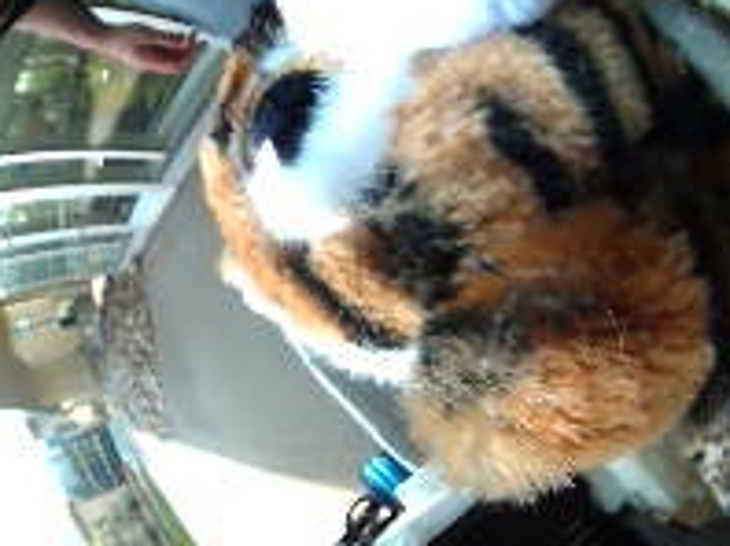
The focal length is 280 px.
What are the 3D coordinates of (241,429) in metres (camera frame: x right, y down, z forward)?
(-1.079, 1.378, 2.087)

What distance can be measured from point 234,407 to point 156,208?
212.1cm

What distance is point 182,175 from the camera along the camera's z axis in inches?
80.58

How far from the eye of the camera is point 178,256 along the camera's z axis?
7.654ft

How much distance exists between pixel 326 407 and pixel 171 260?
2.209 metres

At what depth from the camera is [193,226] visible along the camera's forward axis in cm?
208.4

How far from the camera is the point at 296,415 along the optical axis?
5.334ft

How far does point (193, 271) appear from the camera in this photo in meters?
2.179

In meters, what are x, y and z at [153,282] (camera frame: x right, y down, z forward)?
(-2.643, 0.062, 2.926)

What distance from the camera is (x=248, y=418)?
1976 mm

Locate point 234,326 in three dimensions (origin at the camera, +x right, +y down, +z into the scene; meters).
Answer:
(-0.961, 0.384, 1.897)

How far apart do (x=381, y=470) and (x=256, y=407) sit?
185.6 cm

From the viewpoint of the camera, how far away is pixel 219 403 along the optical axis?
89.10 inches

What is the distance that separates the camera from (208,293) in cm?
207.0

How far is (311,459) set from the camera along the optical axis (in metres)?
1.603
